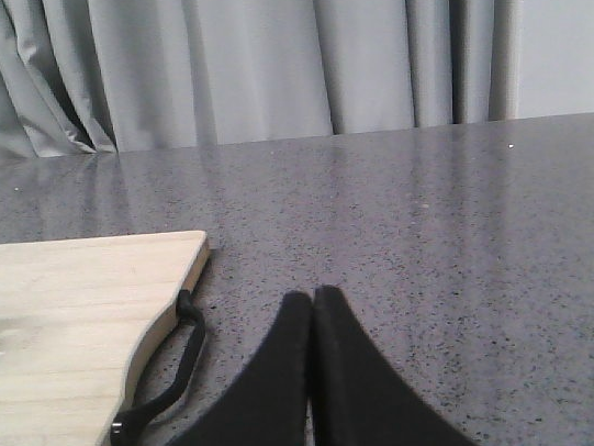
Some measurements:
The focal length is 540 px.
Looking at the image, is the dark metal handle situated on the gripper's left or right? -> left
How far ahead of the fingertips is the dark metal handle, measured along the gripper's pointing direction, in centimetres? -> 8.2 cm
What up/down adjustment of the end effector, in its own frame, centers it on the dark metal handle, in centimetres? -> down: 10.5 cm
